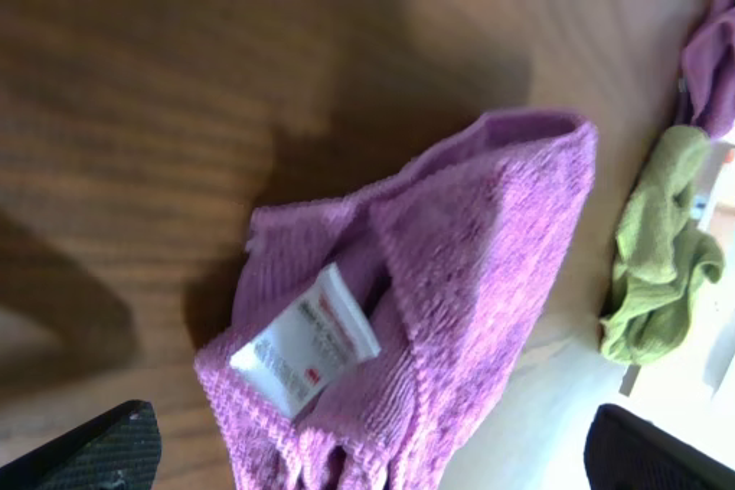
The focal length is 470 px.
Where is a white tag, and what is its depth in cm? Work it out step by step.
Pixel: (317, 339)
Endpoints: (262, 395), (356, 306)
Span in the image = sqrt((356 - 262)^2 + (395 - 306)^2) = 129 px
Physical span: about 2.9 cm
Depth = focal length * physical span / span in the image = 470 * 2.9 / 129 = 10.6 cm
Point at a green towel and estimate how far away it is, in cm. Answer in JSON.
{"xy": [644, 333], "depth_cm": 52.4}
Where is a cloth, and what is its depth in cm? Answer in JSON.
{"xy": [446, 239], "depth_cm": 11.4}
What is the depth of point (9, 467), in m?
0.065
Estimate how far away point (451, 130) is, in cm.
17.4
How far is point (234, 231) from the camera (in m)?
0.117
